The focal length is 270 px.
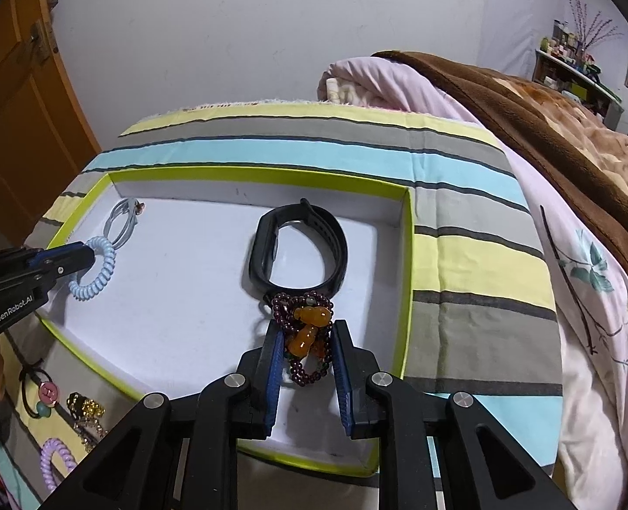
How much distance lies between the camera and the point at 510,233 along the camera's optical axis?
0.165 metres

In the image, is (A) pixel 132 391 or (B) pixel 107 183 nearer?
(A) pixel 132 391

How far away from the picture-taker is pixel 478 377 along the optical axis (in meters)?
0.111

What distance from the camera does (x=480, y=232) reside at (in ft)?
0.547

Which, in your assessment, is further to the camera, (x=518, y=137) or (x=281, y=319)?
(x=518, y=137)

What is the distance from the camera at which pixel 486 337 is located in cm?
12.3

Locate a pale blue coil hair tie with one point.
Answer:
[89, 289]

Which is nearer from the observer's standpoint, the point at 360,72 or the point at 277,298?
the point at 277,298

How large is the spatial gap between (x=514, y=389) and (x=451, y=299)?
0.222 ft

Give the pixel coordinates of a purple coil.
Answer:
(55, 461)

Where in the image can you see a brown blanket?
[547,134]

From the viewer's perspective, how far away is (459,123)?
0.891 feet

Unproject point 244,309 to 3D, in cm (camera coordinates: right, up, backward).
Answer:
(-3.9, -3.1, -14.6)

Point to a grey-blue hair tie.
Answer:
(121,221)

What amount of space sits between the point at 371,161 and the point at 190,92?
1.156 meters

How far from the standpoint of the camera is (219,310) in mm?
146

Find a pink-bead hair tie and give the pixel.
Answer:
(48, 393)

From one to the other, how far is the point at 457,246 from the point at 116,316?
23.8 cm

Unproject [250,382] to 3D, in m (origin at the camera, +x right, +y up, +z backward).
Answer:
(-0.019, -0.038, -0.072)

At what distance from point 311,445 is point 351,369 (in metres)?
0.058

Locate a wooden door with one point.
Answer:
[11, 100]

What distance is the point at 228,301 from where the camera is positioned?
14.9 cm

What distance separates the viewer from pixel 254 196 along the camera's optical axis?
7.47 inches
